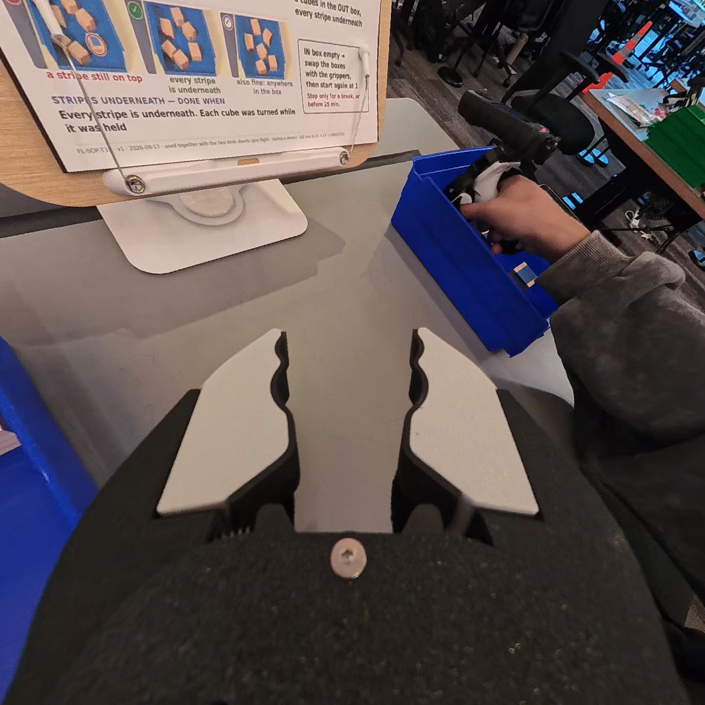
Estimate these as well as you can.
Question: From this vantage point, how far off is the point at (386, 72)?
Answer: 30.5 centimeters

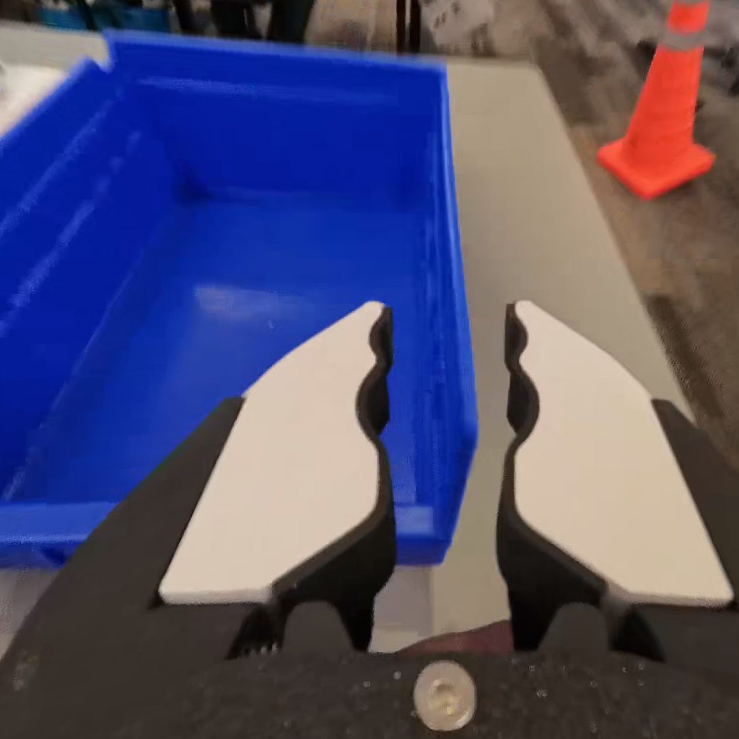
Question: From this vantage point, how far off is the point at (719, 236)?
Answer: 146.4 centimeters

